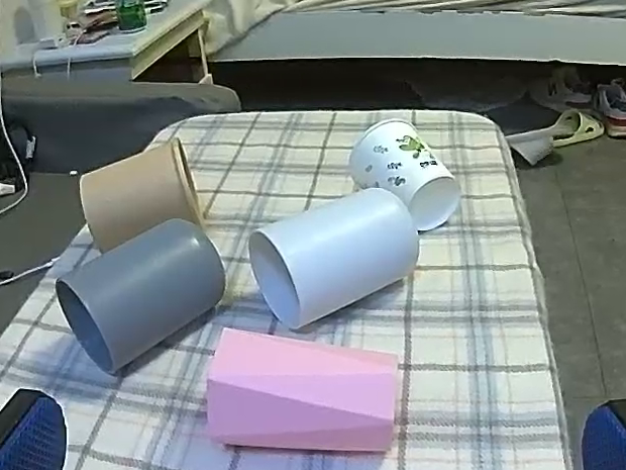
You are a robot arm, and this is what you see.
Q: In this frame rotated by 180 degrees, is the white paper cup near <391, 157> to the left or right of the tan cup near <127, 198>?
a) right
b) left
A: b)
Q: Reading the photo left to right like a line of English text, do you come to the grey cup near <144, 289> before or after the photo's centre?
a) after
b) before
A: b)
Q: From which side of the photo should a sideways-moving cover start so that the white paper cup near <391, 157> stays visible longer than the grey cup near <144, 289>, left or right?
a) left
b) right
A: a)
